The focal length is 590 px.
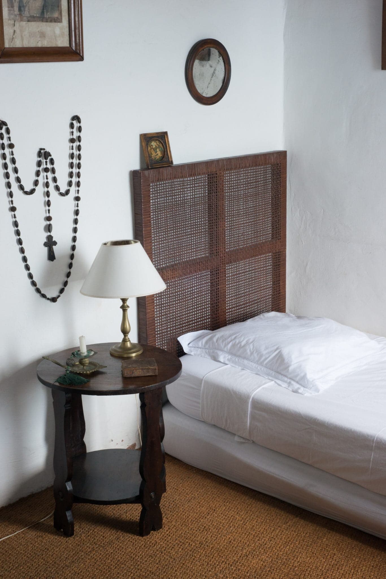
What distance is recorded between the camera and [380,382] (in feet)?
8.10

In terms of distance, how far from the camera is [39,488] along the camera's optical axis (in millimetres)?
2496

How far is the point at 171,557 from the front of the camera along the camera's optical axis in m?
2.09

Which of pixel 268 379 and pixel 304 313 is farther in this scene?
pixel 304 313

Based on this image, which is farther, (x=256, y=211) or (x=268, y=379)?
(x=256, y=211)

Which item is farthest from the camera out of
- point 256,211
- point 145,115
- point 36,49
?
point 256,211

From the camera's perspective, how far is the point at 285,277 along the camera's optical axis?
3.41m

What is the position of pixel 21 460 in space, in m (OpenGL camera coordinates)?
(-0.70, -0.69, -2.40)

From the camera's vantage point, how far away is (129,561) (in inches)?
81.4

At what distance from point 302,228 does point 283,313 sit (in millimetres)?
517

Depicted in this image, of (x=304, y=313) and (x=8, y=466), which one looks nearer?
(x=8, y=466)

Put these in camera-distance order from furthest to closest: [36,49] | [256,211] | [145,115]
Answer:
[256,211], [145,115], [36,49]

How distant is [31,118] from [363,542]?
1.98m

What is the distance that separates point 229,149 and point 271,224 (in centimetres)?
51

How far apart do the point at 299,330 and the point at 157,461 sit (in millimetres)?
977

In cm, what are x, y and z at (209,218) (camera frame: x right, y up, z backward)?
(8, 35, -290)

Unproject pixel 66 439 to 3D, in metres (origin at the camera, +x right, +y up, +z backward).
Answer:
(-0.46, -0.55, -2.16)

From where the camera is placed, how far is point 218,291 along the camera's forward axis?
3018mm

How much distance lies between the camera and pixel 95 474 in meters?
2.32

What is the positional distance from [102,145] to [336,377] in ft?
4.54

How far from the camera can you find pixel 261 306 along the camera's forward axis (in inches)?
130

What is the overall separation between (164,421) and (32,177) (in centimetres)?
122

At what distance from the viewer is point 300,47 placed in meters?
3.12
